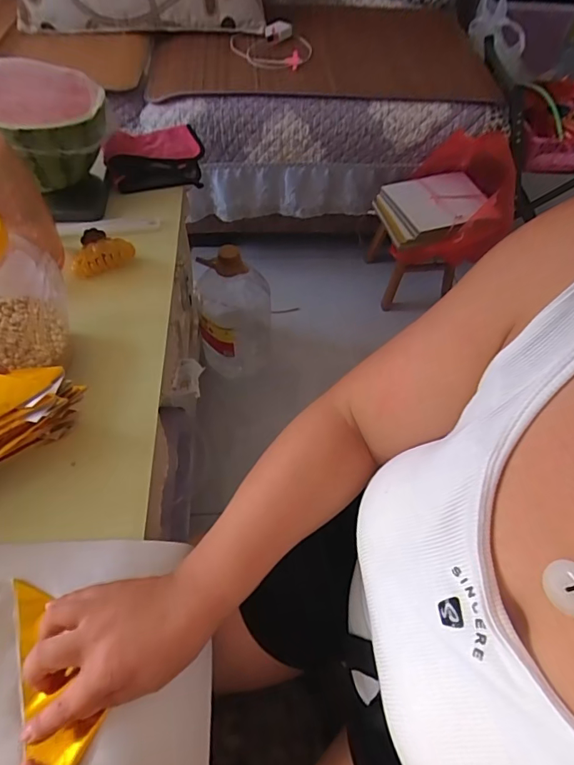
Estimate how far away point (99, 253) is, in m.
0.63
